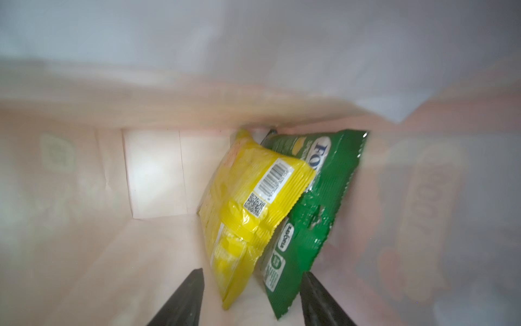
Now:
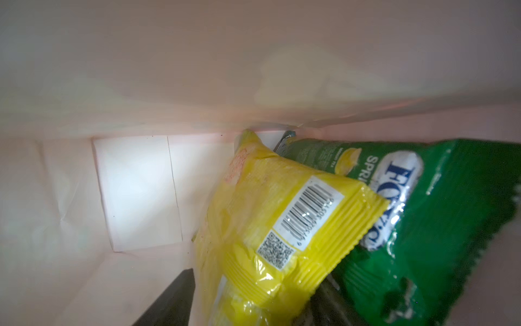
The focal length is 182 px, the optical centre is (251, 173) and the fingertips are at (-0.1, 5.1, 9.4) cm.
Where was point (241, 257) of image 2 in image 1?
[233, 210]
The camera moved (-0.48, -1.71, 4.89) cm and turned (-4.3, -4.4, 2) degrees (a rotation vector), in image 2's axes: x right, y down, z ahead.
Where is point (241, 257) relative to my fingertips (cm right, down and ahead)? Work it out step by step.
Match in image 1: (233, 210)
Lens distortion: small
With the camera's turn undone = (233, 210) rotated by (4.3, 4.4, -2) degrees = (248, 196)
Disparity in y = 196 − 257 = -61 px
Pixels from centre = 196 − 173 = 23 px
Depth = (focal length × move down − pixels from centre × move ahead) ÷ disparity = (182 × (-1.71) − 23 × 4.89) ÷ (-61) = (-311.22 − 112.47) ÷ (-61) = -423.69 ÷ (-61) = 6.9 cm
Right of the camera ≈ -0.4 cm
Down from the camera ≈ 3.0 cm
Offset = (right, down, depth) − fingertips = (-0.4, 3.0, 6.9) − (-0.1, 5.1, 9.4) = (-0.3, -2.1, -2.5) cm
Would the fingertips close on that exact spot? no
